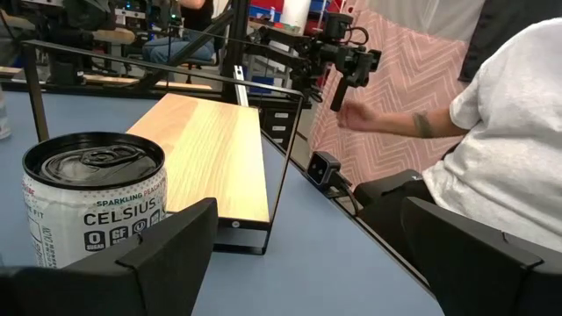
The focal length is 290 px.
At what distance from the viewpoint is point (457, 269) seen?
0.077 metres

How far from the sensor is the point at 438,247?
85 mm

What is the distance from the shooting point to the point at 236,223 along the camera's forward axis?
277mm

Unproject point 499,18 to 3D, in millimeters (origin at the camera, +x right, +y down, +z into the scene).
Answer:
(843, -557, 1101)

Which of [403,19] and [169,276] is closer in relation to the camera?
[169,276]

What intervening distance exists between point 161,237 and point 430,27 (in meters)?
1.696

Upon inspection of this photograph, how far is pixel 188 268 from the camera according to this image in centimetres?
8.0

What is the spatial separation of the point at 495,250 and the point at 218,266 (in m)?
0.248

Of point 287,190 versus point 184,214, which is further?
point 287,190

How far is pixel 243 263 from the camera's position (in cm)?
28.3

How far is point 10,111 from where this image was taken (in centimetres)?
40.9

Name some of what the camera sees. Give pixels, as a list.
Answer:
- shelf [211,150]

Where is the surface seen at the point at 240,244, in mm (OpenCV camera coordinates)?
(-47, 90, 307)

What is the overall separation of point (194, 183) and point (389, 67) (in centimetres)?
154.3

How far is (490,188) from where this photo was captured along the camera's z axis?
504mm

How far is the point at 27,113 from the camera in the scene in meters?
0.416

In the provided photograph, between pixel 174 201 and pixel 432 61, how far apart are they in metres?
1.438

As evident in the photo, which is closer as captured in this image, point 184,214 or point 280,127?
point 184,214
